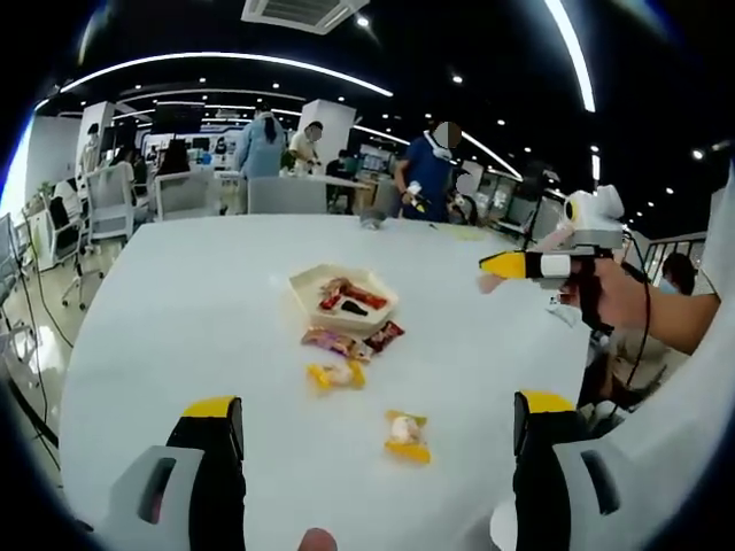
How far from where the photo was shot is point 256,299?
424 mm

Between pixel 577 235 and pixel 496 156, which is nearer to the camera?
pixel 577 235

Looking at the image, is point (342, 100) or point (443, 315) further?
point (342, 100)

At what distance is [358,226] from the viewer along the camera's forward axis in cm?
103.8

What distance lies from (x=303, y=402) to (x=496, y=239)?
6.137ft

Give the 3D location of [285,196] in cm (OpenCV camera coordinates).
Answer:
(-43.1, -42.4, 108.2)

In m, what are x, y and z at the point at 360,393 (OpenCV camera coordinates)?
(-0.018, 0.144, 0.297)

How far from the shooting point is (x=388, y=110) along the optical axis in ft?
15.593

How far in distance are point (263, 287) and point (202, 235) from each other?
393 mm

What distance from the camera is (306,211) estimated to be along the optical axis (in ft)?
3.918

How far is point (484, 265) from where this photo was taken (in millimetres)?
238

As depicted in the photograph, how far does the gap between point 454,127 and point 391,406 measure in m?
1.759

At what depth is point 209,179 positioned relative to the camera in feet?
4.302

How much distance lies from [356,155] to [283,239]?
3811mm

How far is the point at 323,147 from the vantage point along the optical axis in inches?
195.12

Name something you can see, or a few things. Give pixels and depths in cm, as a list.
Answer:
- white table (172, 310): 32.4 cm
- beige hexagonal container (345, 301): 46.0 cm

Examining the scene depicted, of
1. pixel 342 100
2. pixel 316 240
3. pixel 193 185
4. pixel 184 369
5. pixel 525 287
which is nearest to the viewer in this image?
pixel 184 369

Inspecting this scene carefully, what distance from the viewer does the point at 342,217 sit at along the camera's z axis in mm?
1140
